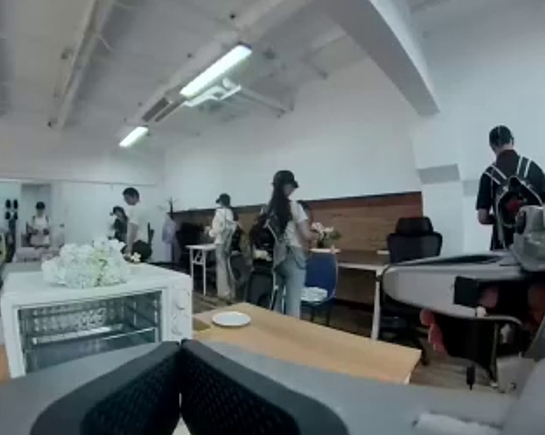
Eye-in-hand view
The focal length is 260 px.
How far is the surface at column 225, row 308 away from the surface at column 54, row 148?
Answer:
515 cm
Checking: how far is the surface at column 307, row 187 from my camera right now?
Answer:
368 cm
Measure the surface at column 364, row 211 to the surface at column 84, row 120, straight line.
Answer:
521 cm
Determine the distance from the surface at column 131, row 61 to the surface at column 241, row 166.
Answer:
235 cm
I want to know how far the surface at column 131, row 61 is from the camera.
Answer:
289 cm
